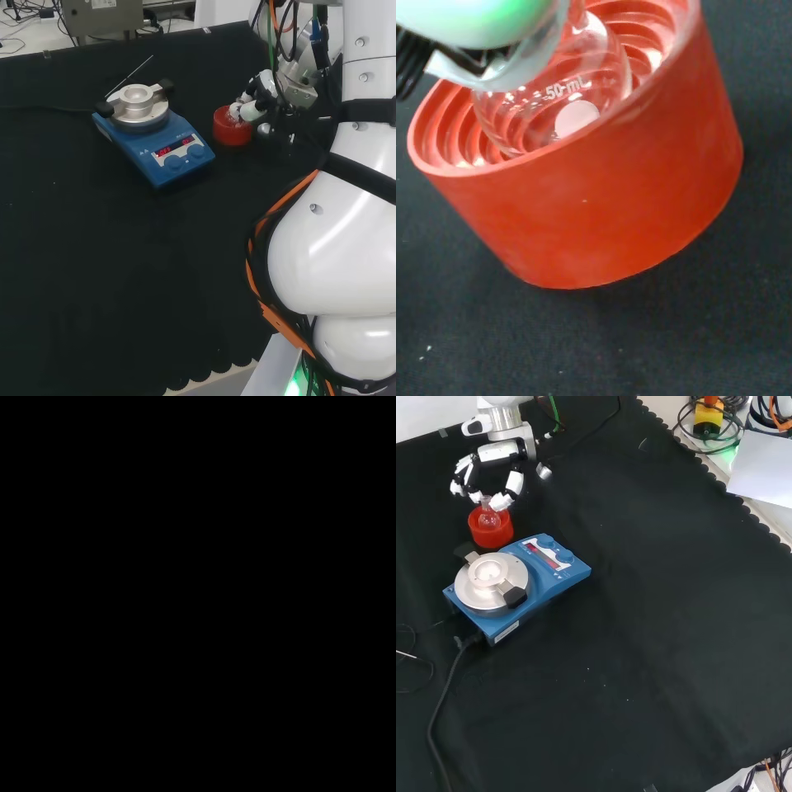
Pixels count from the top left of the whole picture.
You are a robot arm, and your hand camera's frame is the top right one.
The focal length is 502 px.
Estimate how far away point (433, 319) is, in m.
0.168
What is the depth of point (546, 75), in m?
0.141
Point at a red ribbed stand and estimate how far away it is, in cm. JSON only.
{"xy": [601, 206], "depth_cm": 12.4}
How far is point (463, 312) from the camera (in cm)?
16.5
